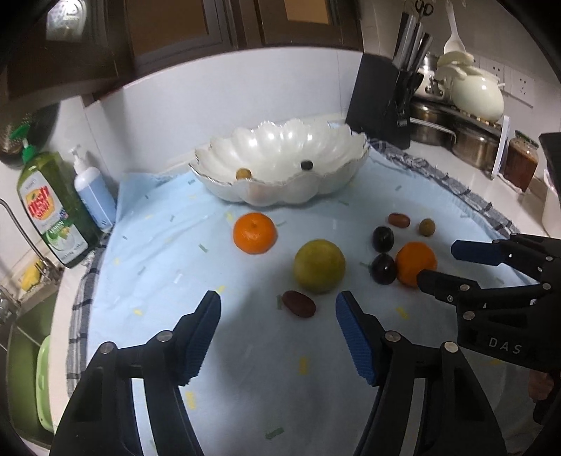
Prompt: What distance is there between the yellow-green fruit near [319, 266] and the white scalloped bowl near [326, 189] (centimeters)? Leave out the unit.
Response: 12.6

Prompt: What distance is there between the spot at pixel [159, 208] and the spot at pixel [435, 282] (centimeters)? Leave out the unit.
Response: 40.5

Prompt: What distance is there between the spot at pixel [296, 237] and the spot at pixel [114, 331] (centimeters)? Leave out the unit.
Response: 24.1

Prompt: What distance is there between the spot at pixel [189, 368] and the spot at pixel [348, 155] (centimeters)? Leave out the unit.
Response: 35.2

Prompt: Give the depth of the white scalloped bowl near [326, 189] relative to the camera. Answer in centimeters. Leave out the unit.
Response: 26.3

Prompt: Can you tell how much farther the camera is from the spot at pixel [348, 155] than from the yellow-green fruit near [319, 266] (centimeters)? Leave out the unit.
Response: 15.1

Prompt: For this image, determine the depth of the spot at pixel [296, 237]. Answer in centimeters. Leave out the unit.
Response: 24.7

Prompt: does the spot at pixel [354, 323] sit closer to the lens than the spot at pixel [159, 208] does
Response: yep

